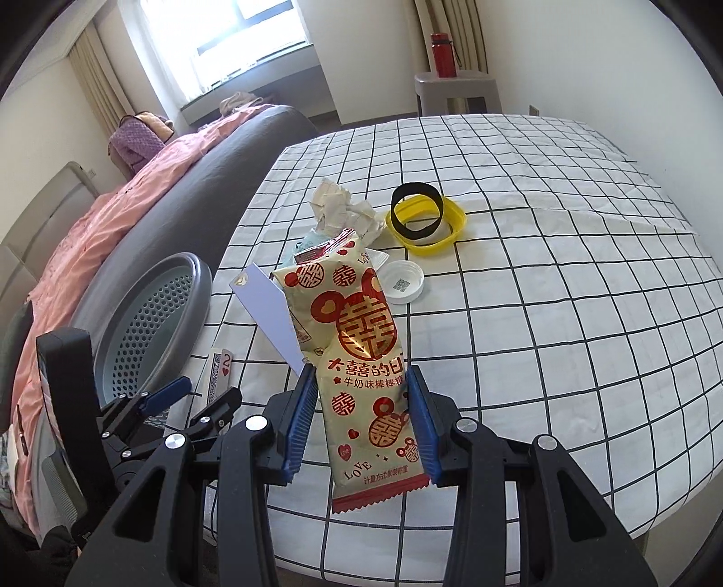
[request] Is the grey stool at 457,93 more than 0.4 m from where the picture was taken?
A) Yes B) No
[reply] A
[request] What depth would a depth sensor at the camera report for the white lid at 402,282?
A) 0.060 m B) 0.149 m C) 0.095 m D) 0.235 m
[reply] D
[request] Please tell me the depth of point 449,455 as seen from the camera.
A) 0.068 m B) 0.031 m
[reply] A
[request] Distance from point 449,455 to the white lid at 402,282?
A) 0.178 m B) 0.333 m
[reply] A
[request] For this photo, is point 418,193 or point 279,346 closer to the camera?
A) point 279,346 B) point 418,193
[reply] A
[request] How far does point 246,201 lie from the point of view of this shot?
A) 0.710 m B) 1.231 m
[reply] A
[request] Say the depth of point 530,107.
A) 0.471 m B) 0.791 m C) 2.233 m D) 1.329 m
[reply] B
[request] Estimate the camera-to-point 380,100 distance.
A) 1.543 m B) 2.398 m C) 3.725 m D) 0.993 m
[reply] A
